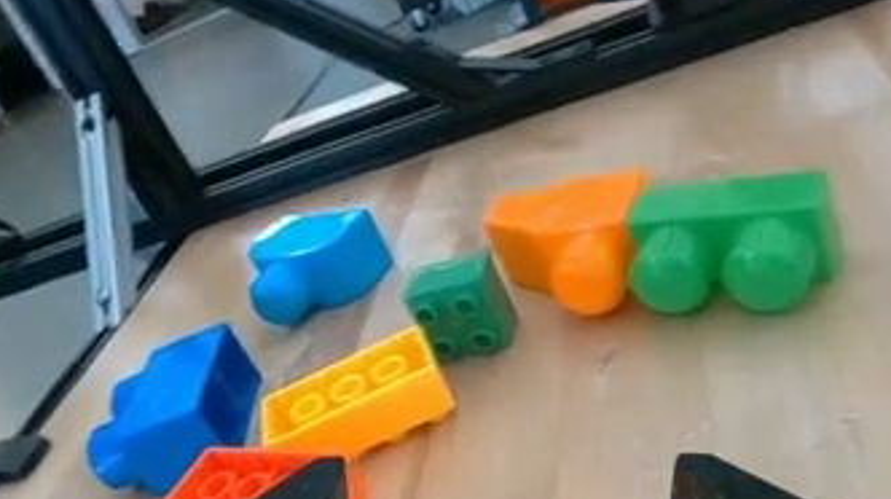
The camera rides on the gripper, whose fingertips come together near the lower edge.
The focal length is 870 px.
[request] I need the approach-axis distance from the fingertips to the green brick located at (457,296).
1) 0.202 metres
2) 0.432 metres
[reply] 1
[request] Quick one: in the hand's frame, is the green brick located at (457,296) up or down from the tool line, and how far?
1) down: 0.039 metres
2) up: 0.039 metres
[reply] 1
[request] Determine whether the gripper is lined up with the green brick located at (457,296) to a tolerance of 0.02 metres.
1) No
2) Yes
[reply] 1
